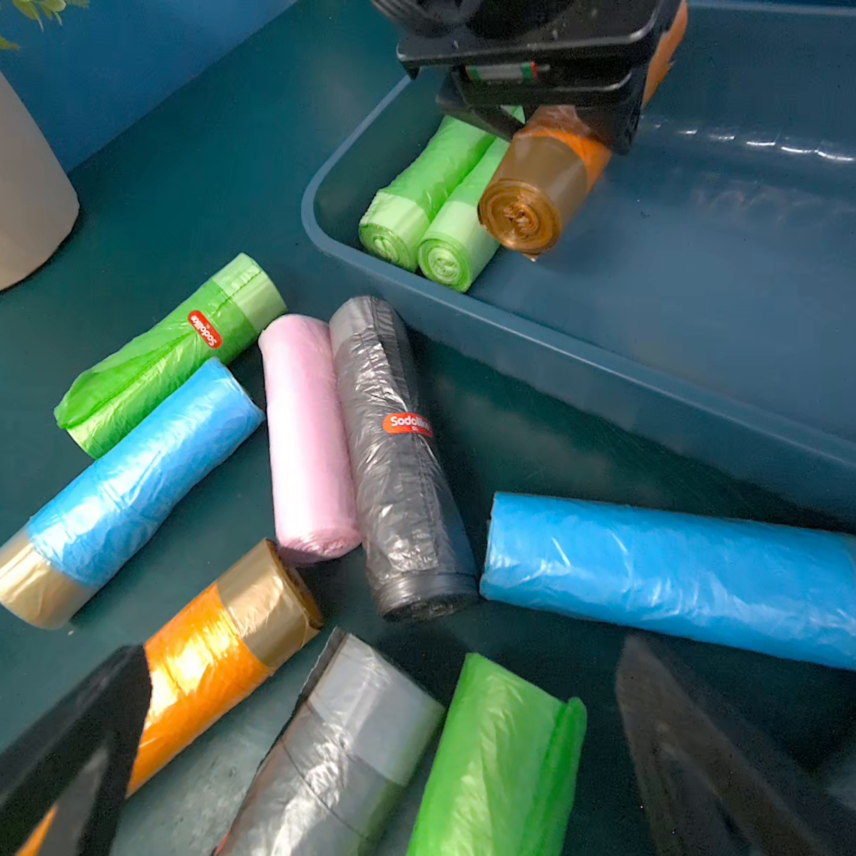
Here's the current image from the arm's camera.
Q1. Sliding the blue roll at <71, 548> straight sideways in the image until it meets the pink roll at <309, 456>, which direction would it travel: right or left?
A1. right

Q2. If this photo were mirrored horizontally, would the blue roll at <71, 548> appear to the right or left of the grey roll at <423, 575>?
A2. right

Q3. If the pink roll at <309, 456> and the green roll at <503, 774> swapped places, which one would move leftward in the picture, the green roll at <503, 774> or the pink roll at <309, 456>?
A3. the green roll

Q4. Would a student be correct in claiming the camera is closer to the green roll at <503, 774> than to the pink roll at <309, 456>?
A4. yes

